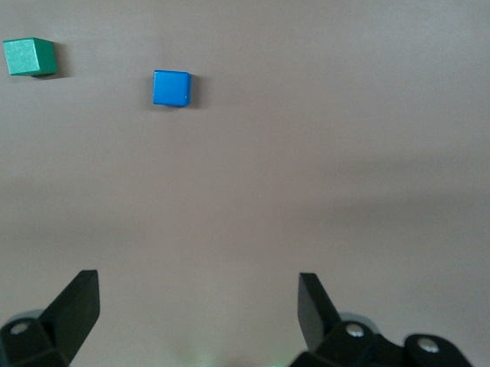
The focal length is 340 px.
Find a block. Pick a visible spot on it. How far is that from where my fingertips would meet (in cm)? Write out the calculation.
Where the fingertips would meet: at (202, 281), depth ~ 16.4 cm
Block: at (30, 55), depth ~ 50.1 cm
Ahead = object depth - fingertip depth = 50.1 - 16.4 = 33.7 cm
Right of the fingertips ~ -27.8 cm
Down from the fingertips ~ -21.1 cm
Total distance = sqrt(ahead**2 + right**2 + down**2) = sqrt(33.7**2 + (-27.8)**2 + (-21.1)**2) = 48.5 cm
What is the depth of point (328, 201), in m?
0.56
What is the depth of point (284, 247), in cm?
58.3
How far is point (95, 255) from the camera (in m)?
0.60
